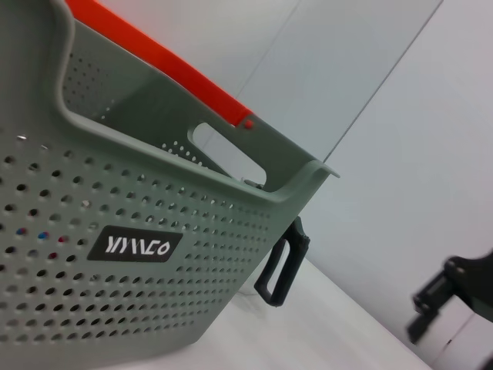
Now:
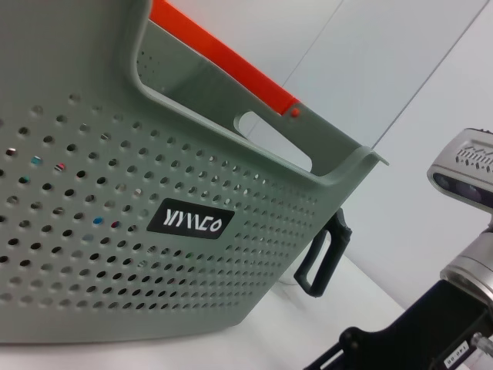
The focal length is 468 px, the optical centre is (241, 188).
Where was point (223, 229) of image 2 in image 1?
[172, 251]
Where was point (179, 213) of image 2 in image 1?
[123, 239]
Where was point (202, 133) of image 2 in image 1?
[142, 158]
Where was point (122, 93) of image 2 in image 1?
[50, 123]
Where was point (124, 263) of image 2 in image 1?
[64, 294]
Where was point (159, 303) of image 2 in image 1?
[107, 330]
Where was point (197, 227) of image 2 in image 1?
[143, 252]
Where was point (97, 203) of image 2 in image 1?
[30, 236]
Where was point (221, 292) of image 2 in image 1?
[174, 313]
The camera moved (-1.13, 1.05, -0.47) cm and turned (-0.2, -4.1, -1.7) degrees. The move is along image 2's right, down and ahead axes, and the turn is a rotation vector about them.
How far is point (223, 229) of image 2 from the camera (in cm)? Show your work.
Same point in image 1: (172, 251)
Lens distortion: small
Corrected for the turn = (172, 251) rotated by (0.2, 4.1, 1.7) degrees = (204, 247)
Disparity in x = 204 - 223 = -19 px
Pixels from centre = 204 - 241 = -37 px
Depth = (focal length · move right - pixels from centre · move ahead) / disparity = (468 · (-1.13) - (-37) · (-0.47)) / (-19) = (-528.84 - 17.39) / (-19) = -546.23 / (-19) = 28.7 cm
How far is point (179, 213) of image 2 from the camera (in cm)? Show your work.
Same point in image 1: (123, 239)
Lens distortion: small
Corrected for the turn = (123, 239) rotated by (0.2, 4.1, 1.7) degrees = (157, 234)
Disparity in x = 157 - 179 = -22 px
Pixels from centre = 157 - 241 = -84 px
Depth = (focal length · move right - pixels from centre · move ahead) / disparity = (468 · (-1.13) - (-84) · (-0.47)) / (-22) = (-528.84 - 39.48) / (-22) = -568.32 / (-22) = 25.8 cm
